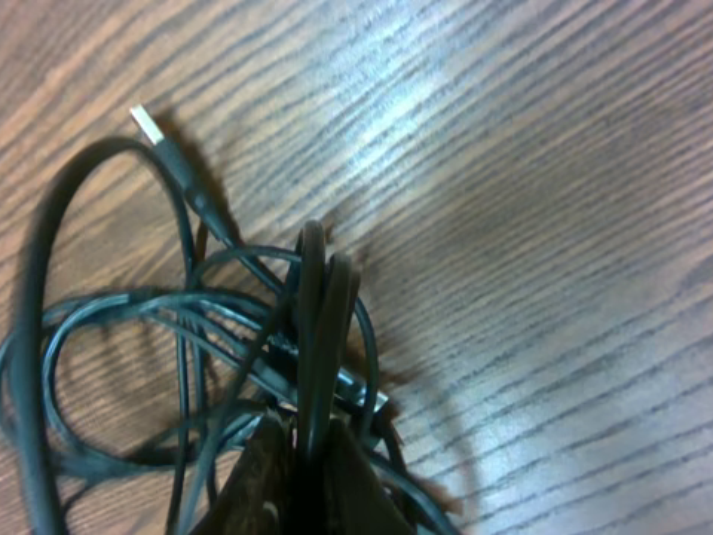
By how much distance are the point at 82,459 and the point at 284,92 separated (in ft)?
0.592

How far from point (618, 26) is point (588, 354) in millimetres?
95

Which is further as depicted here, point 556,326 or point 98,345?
point 98,345

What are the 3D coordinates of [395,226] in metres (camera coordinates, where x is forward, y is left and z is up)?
(0.157, -0.012, 0.013)

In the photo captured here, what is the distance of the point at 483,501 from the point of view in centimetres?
17.6

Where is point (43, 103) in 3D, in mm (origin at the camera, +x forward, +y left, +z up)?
(168, 115, 61)

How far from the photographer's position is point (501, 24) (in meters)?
0.137

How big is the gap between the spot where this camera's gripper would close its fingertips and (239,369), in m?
0.080

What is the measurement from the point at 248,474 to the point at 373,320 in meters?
0.103

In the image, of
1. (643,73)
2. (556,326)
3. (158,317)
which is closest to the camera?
(643,73)

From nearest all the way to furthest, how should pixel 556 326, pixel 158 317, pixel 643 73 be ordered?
pixel 643 73 → pixel 556 326 → pixel 158 317

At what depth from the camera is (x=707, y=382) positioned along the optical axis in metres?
0.152

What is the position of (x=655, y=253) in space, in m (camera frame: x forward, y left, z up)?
(0.146, -0.086, 0.004)

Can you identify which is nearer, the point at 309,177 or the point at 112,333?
the point at 309,177

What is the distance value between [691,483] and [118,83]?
0.758 feet

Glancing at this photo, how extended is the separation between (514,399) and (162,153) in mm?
147

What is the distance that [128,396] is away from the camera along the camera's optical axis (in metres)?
0.194

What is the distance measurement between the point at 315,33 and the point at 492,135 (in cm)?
6.2

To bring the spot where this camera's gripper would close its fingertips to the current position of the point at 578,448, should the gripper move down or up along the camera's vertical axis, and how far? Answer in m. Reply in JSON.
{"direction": "down", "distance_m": 0.025}

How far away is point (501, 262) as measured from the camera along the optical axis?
6.06 inches

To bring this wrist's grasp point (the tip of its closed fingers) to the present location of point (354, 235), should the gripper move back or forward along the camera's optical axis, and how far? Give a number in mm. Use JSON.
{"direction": "forward", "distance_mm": 65}

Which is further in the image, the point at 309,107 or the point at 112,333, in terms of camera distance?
the point at 112,333

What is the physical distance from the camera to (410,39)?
14.2cm

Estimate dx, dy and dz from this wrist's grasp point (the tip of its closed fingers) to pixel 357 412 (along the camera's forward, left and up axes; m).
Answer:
(0.075, -0.008, -0.016)

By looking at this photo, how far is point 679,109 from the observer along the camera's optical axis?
0.445ft

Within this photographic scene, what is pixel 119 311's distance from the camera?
0.181 metres

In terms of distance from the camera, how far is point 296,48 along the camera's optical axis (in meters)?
0.148
